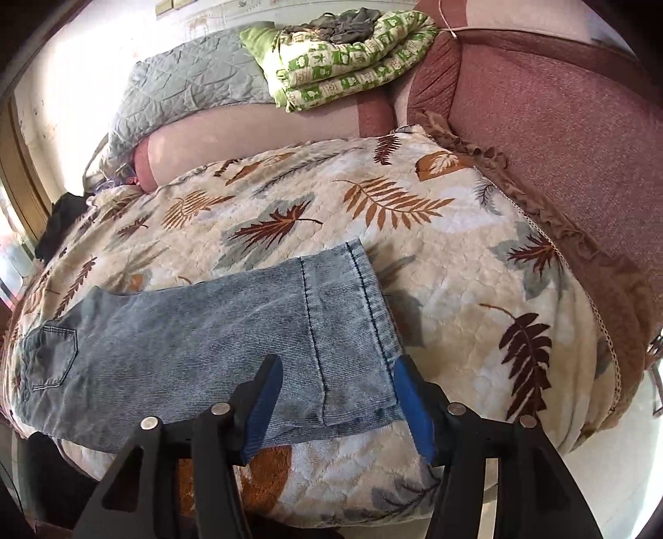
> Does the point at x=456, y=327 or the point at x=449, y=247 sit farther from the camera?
point at x=449, y=247
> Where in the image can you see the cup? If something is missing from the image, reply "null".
null
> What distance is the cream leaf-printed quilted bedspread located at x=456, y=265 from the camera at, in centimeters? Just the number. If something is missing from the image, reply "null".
25.3
